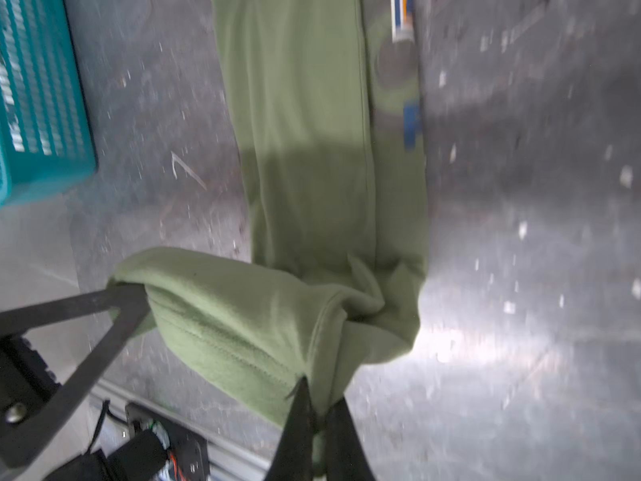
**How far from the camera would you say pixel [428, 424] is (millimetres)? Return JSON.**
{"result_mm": 212}

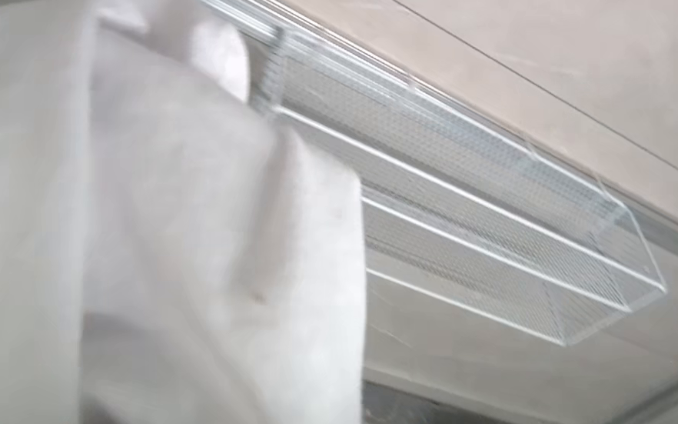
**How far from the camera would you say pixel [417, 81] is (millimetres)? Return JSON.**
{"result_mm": 496}

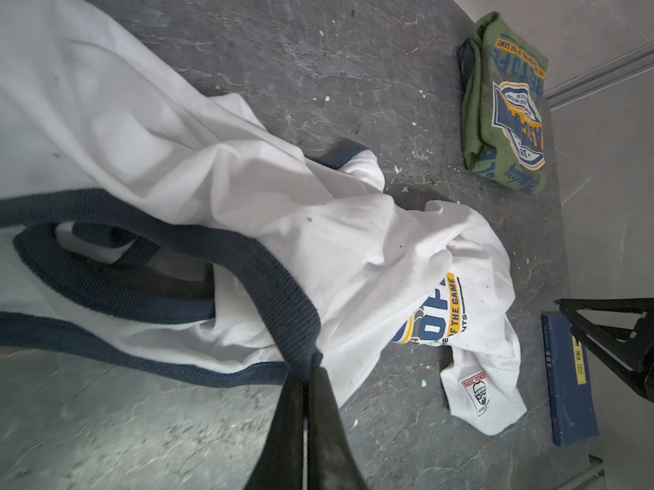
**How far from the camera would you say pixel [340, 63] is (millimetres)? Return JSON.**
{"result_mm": 297}

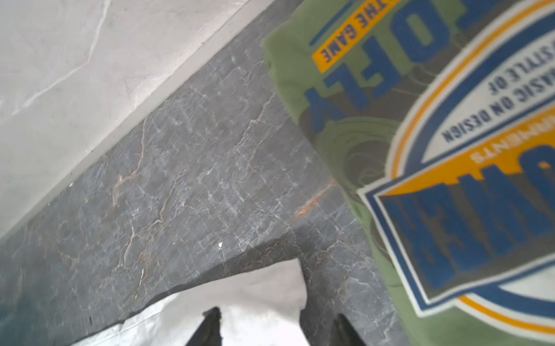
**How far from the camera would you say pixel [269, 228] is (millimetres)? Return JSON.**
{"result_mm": 203}

